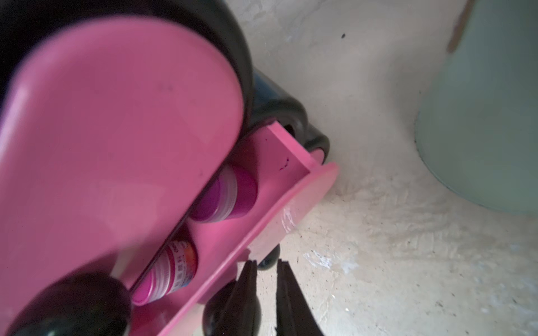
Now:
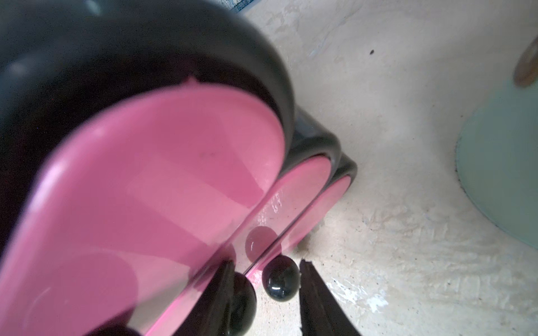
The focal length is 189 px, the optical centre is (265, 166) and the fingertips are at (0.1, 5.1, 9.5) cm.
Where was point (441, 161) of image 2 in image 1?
[402, 134]
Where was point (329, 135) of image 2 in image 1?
[294, 101]
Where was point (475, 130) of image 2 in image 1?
[430, 104]
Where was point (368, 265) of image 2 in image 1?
[341, 233]
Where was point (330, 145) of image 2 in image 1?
[295, 112]
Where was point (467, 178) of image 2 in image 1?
[425, 148]
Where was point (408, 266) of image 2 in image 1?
[375, 231]
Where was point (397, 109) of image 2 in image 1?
[365, 89]
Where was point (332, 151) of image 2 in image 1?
[298, 118]
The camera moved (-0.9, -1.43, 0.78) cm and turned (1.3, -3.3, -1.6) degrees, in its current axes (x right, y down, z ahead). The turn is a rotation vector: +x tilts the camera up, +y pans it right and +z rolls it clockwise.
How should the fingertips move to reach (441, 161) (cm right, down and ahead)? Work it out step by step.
In image 1: (402, 134)
Lens distortion: small
Corrected for the turn = (402, 134) rotated by (-1.3, 3.3, 1.6) degrees = (420, 141)
Parallax in x = 420 - 441 = -21 px
Pixels from centre = 420 - 265 = 155 px
Depth = (focal length × move right - pixels from centre × move ahead) / parallax = (189 × (-0.9) - 155 × 0.78) / (-21) = (-170.1 - 120.9) / (-21) = -291 / (-21) = 13.9 cm
Right of the camera = (x - centre x) × depth / focal length = (441 - 265) × 13.9 / 189 = 12.9 cm
Down from the camera = (y - centre y) × depth / focal length = (161 - 166) × 13.9 / 189 = -0.4 cm
From the fingertips = (right, down, depth) - fingertips = (12.9, -0.4, 13.9) - (0.1, 5.1, 9.5) = (12.8, -5.5, 4.4) cm
Would the fingertips close on that exact spot? no
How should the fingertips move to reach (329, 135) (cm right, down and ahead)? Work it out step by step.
In image 1: (294, 101)
Lens distortion: small, but non-square pixels can throw off triangulation
Estimated depth ≈ 8.2 cm
Right of the camera = (x - centre x) × depth / focal length = (329 - 265) × 8.2 / 189 = 2.8 cm
Down from the camera = (y - centre y) × depth / focal length = (135 - 166) × 8.2 / 189 = -1.3 cm
From the fingertips = (right, down, depth) - fingertips = (2.8, -1.3, 8.2) - (0.1, 5.1, 9.5) = (2.7, -6.4, -1.3) cm
Would the fingertips close on that exact spot? no
